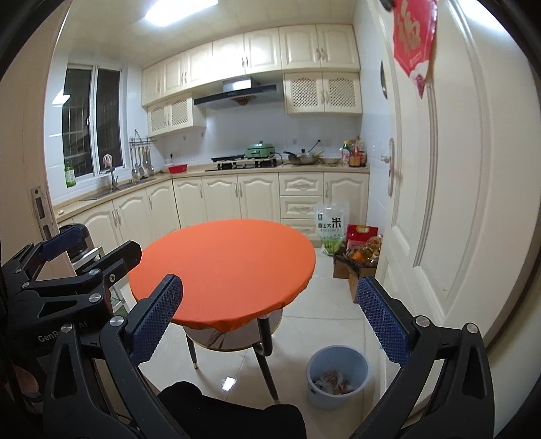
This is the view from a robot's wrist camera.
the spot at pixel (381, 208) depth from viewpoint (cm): 118.4
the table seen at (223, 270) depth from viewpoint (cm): 47.0
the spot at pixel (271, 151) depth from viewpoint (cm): 182.1
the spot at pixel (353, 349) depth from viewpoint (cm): 59.9
